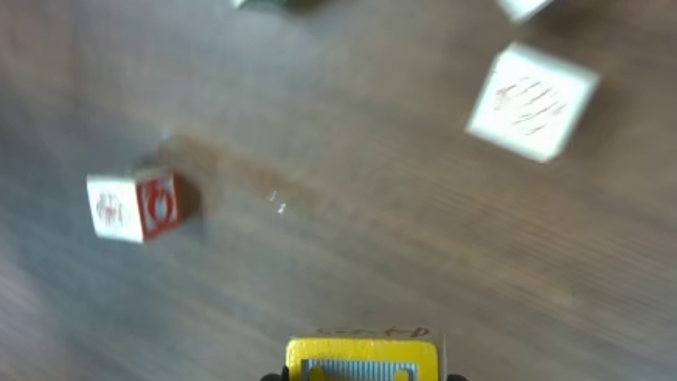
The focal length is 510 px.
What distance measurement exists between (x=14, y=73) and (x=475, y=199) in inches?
10.31

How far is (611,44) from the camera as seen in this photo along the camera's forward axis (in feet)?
0.594

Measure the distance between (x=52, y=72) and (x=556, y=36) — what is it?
0.838 feet

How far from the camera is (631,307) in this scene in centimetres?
19.9

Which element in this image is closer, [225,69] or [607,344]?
[607,344]

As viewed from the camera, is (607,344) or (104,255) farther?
(104,255)

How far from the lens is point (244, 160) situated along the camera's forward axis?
251 millimetres

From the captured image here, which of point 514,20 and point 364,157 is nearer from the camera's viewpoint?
point 514,20

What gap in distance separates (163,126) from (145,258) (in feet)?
0.263

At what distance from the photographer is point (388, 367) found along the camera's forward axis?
0.278 feet

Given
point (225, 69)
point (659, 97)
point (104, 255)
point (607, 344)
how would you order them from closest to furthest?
point (659, 97)
point (607, 344)
point (225, 69)
point (104, 255)

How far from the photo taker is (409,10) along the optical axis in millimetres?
206

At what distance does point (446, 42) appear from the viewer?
7.99 inches

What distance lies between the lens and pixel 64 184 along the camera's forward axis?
302 mm

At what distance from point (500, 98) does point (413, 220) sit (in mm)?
74

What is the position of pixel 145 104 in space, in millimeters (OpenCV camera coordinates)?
(-98, -43, 266)

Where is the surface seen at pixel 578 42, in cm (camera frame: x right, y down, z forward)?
(9.0, -5.5, 18.5)

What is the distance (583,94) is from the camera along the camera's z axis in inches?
6.39

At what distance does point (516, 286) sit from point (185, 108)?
180mm

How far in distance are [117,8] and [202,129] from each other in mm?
73

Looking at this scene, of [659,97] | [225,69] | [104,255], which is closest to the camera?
[659,97]

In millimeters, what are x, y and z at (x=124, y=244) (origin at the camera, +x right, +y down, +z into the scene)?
(-122, 32, 296)

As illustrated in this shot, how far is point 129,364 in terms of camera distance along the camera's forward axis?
0.323 metres
